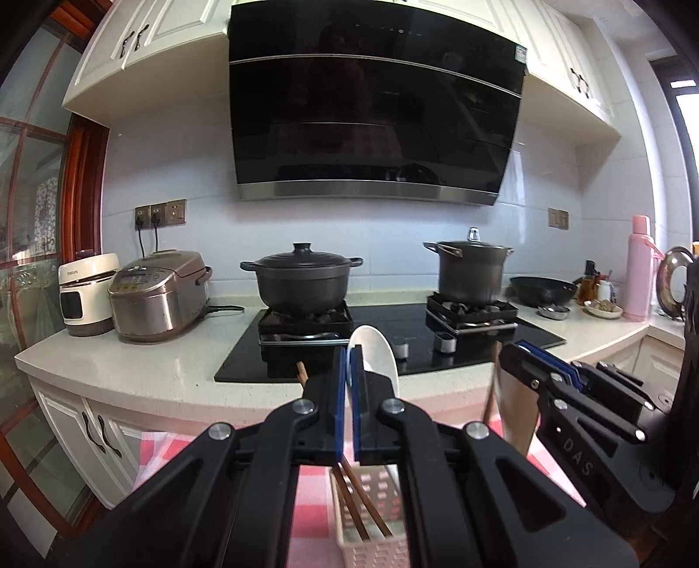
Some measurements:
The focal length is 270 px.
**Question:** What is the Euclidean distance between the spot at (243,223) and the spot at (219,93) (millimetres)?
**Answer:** 544

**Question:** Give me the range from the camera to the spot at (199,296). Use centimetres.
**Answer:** 70.6

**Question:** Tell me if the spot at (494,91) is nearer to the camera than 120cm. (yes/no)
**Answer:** yes

